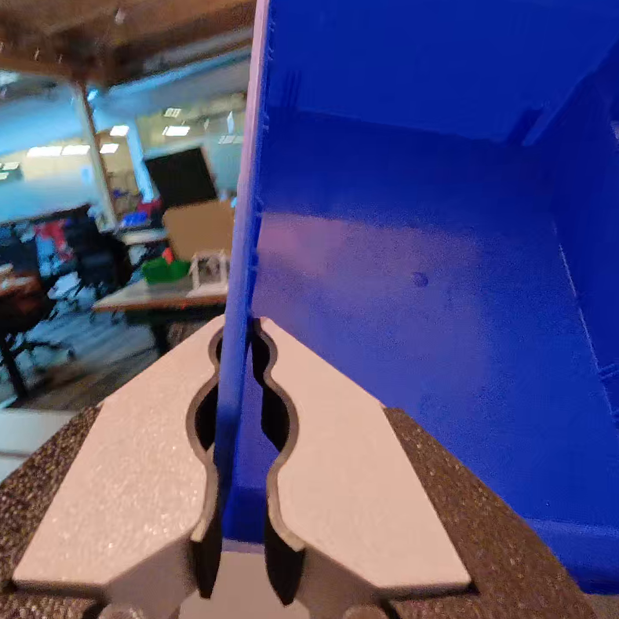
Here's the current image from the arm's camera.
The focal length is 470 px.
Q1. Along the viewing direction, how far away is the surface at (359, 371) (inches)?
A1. Around 8.9 inches.

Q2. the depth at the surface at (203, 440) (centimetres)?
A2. It's roughly 9.9 centimetres from the lens.

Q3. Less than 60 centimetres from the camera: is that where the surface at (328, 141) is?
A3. Yes.

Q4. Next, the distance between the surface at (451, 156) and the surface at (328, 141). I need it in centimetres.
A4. That's roughly 8.2 centimetres.

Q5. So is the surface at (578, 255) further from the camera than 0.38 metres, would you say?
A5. No.

